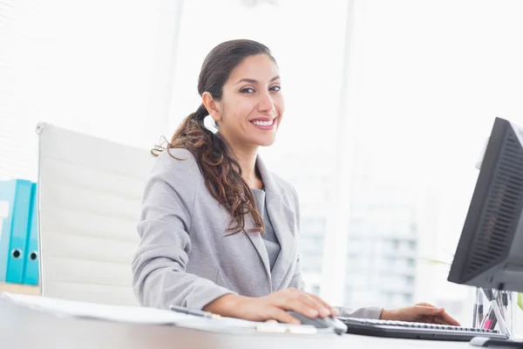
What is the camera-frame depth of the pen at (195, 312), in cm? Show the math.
Edge pixels: (169, 307), (220, 317)
Physical size across the view ~ 5.7 cm
Apparent size = sqrt((220 - 169)**2 + (317 - 307)**2) = 52 px
Focal length ~ 610 px
Distance = focal length * physical size / apparent size = 610 * 5.7 / 52 = 66.9 cm
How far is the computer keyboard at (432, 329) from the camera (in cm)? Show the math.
Edge pixels: (346, 325), (506, 338)
Physical size across the view ~ 24.0 cm
Apparent size = sqrt((506 - 346)**2 + (338 - 325)**2) = 161 px
Distance = focal length * physical size / apparent size = 610 * 24.0 / 161 = 90.9 cm
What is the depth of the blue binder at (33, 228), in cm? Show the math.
Edge pixels: (32, 183), (32, 285)
Physical size across the view ~ 39.9 cm
Apparent size = 285 - 183 = 102 px
Distance = focal length * physical size / apparent size = 610 * 39.9 / 102 = 238.6 cm
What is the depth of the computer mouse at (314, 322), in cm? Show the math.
Edge pixels: (287, 311), (347, 328)
Physical size across the view ~ 7.2 cm
Apparent size = sqrt((347 - 287)**2 + (328 - 311)**2) = 62 px
Distance = focal length * physical size / apparent size = 610 * 7.2 / 62 = 70.8 cm
